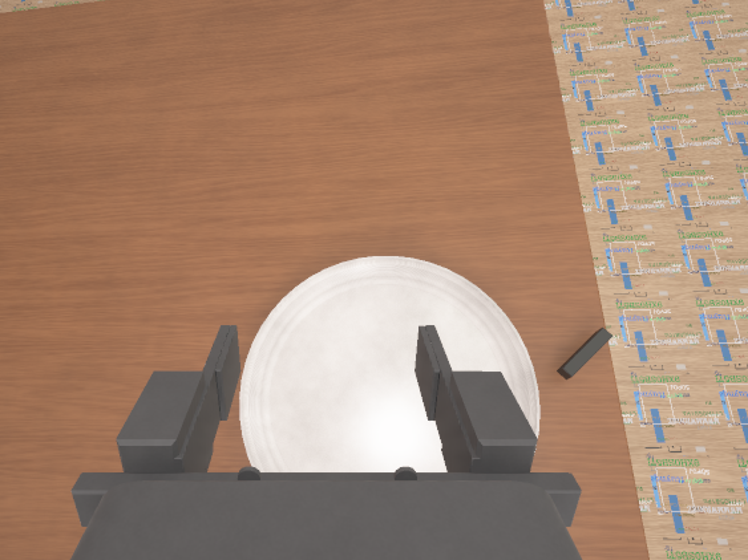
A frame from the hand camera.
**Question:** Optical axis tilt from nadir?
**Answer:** About 20 degrees

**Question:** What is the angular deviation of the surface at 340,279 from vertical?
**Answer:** About 58 degrees

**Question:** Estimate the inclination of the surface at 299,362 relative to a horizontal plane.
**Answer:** About 0 degrees

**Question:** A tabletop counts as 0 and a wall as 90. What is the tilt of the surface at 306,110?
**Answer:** About 0 degrees

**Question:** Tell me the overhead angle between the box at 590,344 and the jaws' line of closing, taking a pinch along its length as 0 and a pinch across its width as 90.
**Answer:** About 41 degrees

